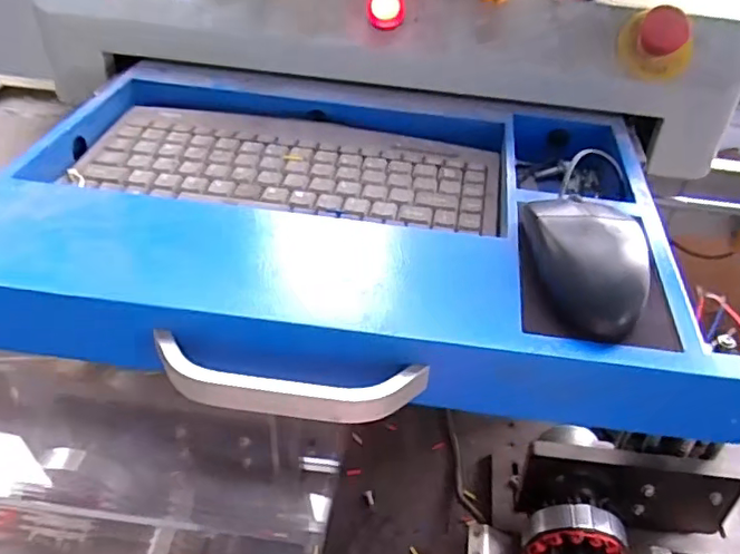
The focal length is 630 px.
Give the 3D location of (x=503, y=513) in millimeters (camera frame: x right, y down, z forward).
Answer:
(134, 236, 614)

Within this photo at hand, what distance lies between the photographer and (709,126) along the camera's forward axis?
523 mm

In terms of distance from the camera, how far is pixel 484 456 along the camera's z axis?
69.9 centimetres

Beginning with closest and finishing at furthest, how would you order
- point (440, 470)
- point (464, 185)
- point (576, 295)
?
1. point (576, 295)
2. point (464, 185)
3. point (440, 470)

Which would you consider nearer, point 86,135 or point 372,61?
point 86,135

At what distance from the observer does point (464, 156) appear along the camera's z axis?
0.49 m

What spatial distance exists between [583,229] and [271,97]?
1.007 ft

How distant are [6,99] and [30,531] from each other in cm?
39.0

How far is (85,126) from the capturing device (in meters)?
0.48

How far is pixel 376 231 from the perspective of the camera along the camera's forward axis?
0.41m

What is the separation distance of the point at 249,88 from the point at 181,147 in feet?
0.30

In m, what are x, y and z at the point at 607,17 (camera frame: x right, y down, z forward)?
(0.194, -0.212, 0.510)

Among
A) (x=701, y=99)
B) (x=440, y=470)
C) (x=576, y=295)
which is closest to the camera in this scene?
(x=576, y=295)

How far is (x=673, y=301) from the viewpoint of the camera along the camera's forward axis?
34.0 cm

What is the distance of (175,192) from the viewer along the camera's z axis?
44.7 centimetres

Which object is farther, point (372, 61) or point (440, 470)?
point (440, 470)

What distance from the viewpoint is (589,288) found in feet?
1.03

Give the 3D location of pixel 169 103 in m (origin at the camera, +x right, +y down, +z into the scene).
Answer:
(-0.159, -0.138, 0.526)

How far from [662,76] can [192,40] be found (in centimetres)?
39.1

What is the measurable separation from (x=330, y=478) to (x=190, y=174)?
1.138 feet

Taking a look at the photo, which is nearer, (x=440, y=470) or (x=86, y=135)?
(x=86, y=135)

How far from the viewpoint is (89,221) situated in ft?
1.24

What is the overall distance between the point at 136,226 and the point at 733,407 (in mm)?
342
